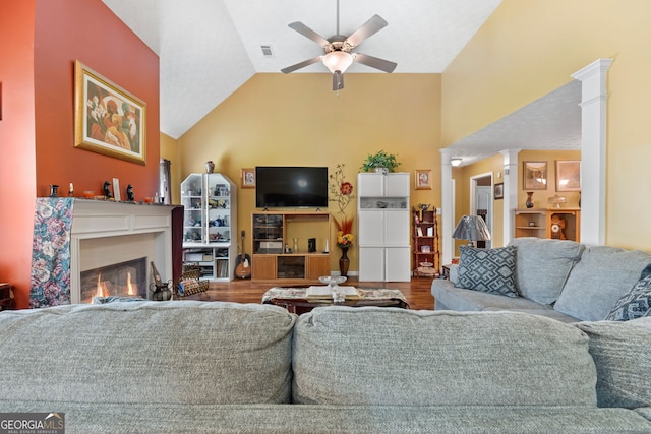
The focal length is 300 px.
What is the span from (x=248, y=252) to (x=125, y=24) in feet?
11.4

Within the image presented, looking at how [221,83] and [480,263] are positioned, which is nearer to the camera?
[480,263]

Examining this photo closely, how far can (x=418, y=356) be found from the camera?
25.3 inches

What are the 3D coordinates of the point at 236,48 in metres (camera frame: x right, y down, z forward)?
(-1.23, -2.34, 4.11)

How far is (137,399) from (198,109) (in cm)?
500

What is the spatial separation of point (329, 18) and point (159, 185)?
2.87 meters

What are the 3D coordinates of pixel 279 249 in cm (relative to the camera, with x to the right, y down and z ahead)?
(-80, 56, 514)

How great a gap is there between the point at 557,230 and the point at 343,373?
5.58 meters

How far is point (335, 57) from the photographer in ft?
9.42

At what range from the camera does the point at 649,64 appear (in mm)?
1872

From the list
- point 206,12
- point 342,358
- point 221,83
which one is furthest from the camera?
point 221,83

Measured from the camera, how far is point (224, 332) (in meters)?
0.67

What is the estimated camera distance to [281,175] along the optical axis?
16.5ft

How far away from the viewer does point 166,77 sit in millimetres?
3783

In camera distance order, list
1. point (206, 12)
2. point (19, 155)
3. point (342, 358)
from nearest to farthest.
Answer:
point (342, 358) < point (19, 155) < point (206, 12)

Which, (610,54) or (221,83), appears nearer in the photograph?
(610,54)

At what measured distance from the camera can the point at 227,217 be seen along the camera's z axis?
496 centimetres

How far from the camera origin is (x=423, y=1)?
3391 millimetres

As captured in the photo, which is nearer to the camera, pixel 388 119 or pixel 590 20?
pixel 590 20

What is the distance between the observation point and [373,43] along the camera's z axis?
4.16 m

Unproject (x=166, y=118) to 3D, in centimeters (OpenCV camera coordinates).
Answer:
(-242, -150, 452)

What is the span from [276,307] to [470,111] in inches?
167

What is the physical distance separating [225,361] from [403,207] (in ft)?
15.3
